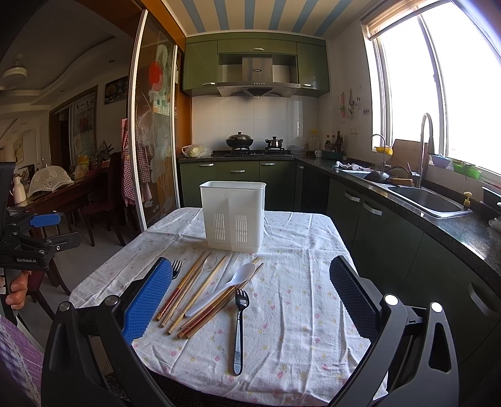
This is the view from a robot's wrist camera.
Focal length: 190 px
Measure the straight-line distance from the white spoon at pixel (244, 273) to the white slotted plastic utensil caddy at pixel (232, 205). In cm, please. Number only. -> 14.7
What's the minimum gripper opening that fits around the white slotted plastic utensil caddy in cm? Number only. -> 14.1
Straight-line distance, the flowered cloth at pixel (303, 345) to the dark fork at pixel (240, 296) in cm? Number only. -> 13.5
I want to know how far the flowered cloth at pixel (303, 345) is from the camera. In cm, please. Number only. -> 21.3
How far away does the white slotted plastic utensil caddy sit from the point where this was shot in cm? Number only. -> 41.7
